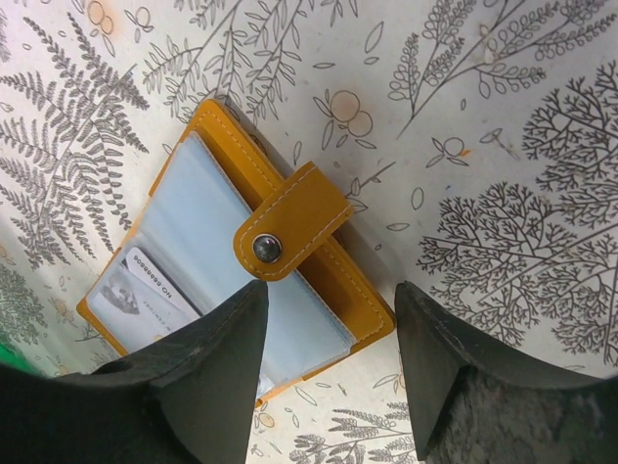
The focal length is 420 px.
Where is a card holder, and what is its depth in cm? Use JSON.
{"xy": [196, 239], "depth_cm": 16.7}
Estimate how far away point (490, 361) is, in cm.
8.1
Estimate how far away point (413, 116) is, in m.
0.127
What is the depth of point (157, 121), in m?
0.170
